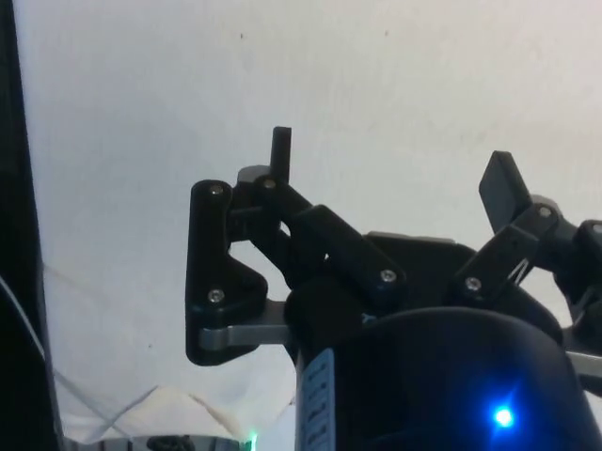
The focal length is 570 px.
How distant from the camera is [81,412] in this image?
0.793 meters

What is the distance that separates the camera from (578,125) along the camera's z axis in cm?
51.0

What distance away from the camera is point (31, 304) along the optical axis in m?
0.662

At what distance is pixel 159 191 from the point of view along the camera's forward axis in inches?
22.09

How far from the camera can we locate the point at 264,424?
2.536 feet

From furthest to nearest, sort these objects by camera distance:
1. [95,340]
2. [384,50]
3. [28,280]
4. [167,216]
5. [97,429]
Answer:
[97,429] → [95,340] → [28,280] → [167,216] → [384,50]

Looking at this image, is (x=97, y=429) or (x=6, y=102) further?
(x=97, y=429)

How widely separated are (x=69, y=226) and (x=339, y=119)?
299 millimetres

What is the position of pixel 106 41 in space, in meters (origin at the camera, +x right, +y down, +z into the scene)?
(-0.160, -0.158, 0.470)

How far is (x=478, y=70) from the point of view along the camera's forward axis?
1.573ft

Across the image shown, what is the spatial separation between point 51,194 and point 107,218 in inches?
2.24

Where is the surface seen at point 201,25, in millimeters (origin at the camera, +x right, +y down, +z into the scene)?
(-81, -168, 461)

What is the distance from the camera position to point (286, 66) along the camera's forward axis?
1.574 feet

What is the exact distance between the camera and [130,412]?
30.83 inches

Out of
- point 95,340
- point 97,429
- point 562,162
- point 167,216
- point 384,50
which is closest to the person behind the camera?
point 384,50

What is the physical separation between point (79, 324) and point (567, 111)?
1.867 ft

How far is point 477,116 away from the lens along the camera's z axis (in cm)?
50.6

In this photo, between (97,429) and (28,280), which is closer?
(28,280)

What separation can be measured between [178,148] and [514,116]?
30.4cm

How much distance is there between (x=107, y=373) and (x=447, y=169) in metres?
0.498

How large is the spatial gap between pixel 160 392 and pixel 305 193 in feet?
1.218

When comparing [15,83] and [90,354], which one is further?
[90,354]

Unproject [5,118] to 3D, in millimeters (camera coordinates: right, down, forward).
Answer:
(-264, -104, 513)
